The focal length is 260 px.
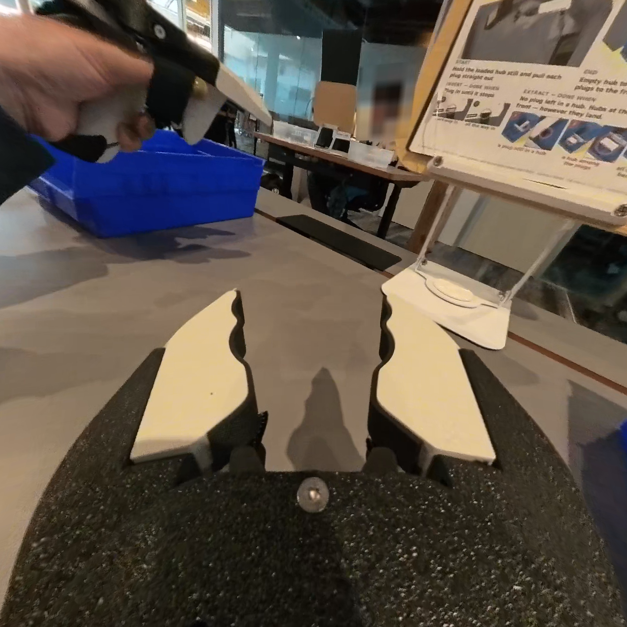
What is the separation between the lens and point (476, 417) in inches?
2.62

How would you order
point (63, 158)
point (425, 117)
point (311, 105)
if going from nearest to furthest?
point (425, 117) → point (63, 158) → point (311, 105)

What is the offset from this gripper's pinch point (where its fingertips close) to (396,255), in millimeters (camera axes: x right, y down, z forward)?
(167, -106, 382)

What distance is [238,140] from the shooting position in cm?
470.7

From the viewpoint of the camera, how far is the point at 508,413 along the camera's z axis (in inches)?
2.65

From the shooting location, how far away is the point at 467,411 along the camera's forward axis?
0.068 metres

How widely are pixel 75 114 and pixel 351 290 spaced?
30.0cm

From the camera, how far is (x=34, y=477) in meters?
0.130

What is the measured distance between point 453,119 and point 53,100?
0.399 meters

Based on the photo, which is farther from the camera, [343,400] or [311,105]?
[311,105]

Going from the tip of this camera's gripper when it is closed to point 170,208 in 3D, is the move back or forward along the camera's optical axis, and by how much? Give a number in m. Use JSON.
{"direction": "forward", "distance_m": 0.232}

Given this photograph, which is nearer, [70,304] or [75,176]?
[70,304]

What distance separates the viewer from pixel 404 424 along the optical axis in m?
0.065

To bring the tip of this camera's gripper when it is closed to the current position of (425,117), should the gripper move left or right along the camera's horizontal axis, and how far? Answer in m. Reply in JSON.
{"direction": "right", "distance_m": 0.148}

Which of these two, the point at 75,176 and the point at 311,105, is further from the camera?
the point at 311,105

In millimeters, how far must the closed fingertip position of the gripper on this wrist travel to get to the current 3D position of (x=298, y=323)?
136

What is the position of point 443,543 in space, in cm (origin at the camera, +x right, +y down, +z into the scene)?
(2.1, 3.7, 4.3)

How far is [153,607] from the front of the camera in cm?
3.7

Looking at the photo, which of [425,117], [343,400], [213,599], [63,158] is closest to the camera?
[213,599]

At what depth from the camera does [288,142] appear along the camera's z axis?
184.7cm

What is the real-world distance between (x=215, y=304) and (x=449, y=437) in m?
0.095

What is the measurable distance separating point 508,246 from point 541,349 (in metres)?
3.574

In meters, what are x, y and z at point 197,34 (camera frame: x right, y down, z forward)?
(-2.073, -4.964, 4.685)

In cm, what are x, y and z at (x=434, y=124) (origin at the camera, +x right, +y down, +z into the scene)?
(15.8, -24.8, 34.5)

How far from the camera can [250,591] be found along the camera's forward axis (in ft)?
0.124

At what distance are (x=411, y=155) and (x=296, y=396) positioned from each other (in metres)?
0.360

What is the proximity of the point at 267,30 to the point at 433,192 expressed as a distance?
13.403 feet
